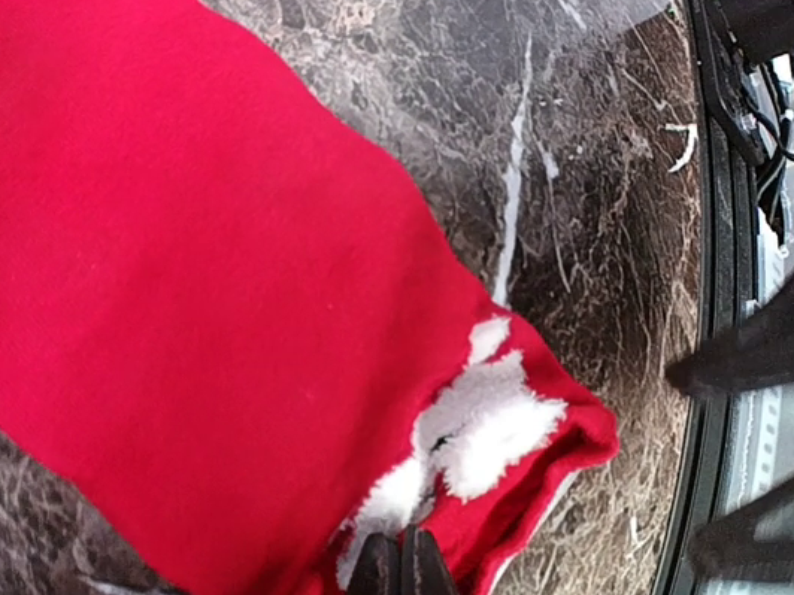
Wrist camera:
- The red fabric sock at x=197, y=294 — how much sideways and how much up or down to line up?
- left 3.3 cm, up 5.0 cm
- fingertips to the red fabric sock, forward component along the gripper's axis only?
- 1.0 cm
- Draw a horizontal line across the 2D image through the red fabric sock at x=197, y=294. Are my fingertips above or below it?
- below
